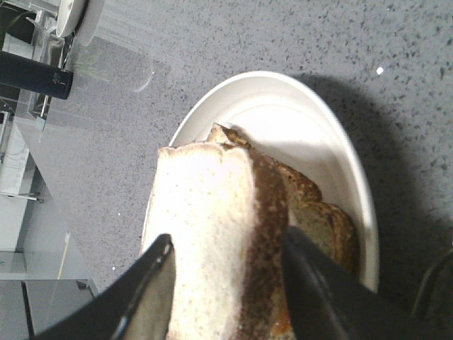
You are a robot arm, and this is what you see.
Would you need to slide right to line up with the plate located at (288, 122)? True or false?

True

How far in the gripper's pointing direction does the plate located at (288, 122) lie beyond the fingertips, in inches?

It's 4.0 inches.

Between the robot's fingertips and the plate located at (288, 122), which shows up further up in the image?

In the image, the plate located at (288, 122) appears further up.

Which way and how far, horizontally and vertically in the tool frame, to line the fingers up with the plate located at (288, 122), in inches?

It's 1.3 inches right and 0.8 inches up.

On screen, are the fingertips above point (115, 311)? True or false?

True.

